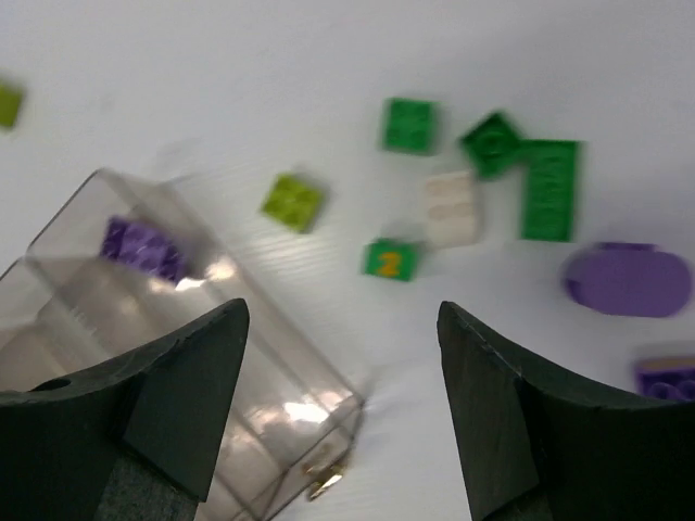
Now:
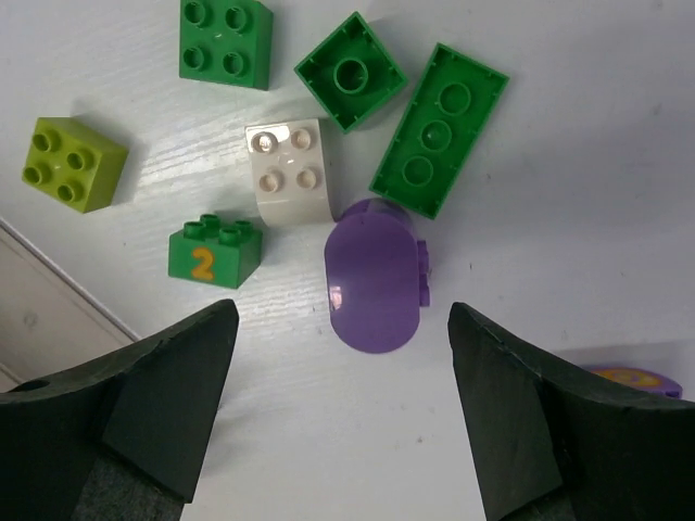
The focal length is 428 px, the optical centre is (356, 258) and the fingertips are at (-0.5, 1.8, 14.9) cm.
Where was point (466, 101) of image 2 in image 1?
[566, 164]
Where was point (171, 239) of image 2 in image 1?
[364, 248]
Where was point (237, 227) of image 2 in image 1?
[409, 243]
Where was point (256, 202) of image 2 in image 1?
[425, 227]
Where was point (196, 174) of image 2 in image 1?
[380, 209]
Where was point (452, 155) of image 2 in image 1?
[560, 198]
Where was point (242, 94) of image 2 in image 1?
[415, 159]
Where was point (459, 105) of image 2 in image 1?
[562, 167]
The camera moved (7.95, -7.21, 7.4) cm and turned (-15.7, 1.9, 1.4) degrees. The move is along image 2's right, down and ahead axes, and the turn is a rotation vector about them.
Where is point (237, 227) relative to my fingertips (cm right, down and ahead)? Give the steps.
Match in image 1: (409, 243)
Lens distortion: small
With the camera's turn undone = (409, 243) rotated by (15.7, -1.9, -1.4) degrees = (395, 120)
Disparity in x = 395 − 237 = 158 px
Pixels from centre = 395 − 356 = 39 px
Depth = (focal length × move right − pixels from centre × move ahead) ÷ disparity = (428 × 7.95 − 39 × 7.4) ÷ 158 = (3402.6 − 288.6) ÷ 158 = 3114 ÷ 158 = 19.7 cm
Right of the camera = (x − centre x) × depth ÷ focal length = (237 − 356) × 19.7 ÷ 428 = -5.5 cm
Down from the camera = (y − centre y) × depth ÷ focal length = (227 − 258) × 19.7 ÷ 428 = -1.4 cm
From the fingertips = (right, down, depth) − fingertips = (-5.5, -1.4, 19.7) − (-0.5, 1.8, 14.9) = (-5.0, -3.2, 4.8) cm
Between the fingers? no
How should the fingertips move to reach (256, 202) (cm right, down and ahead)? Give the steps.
Match in image 1: (425, 227)
Lens distortion: small
With the camera's turn undone = (425, 227) rotated by (15.7, -1.9, -1.4) degrees = (412, 102)
Disparity in x = 412 − 256 = 156 px
Pixels from centre = 412 − 356 = 56 px
Depth = (focal length × move right − pixels from centre × move ahead) ÷ disparity = (428 × 7.95 − 56 × 7.4) ÷ 156 = (3402.6 − 414.4) ÷ 156 = 2988.2 ÷ 156 = 19.2 cm
Right of the camera = (x − centre x) × depth ÷ focal length = (256 − 356) × 19.2 ÷ 428 = -4.5 cm
Down from the camera = (y − centre y) × depth ÷ focal length = (202 − 258) × 19.2 ÷ 428 = -2.5 cm
From the fingertips = (right, down, depth) − fingertips = (-4.5, -2.5, 19.2) − (-0.5, 1.8, 14.9) = (-4.0, -4.3, 4.3) cm
Between the fingers? no
